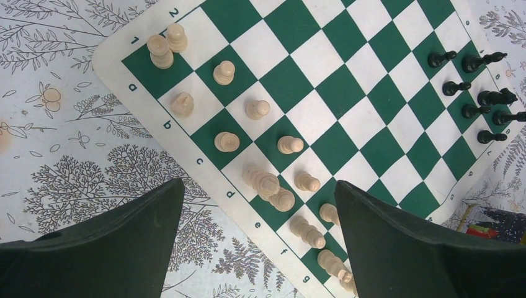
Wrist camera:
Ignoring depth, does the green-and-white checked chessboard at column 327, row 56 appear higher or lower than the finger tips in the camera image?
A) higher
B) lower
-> A
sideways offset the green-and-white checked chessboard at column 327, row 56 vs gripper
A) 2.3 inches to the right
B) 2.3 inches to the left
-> A
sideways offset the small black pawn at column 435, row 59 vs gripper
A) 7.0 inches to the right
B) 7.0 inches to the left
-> A
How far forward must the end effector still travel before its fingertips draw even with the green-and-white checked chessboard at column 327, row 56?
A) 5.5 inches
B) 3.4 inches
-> A
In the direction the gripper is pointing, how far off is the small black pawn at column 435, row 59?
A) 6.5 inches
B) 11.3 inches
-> A
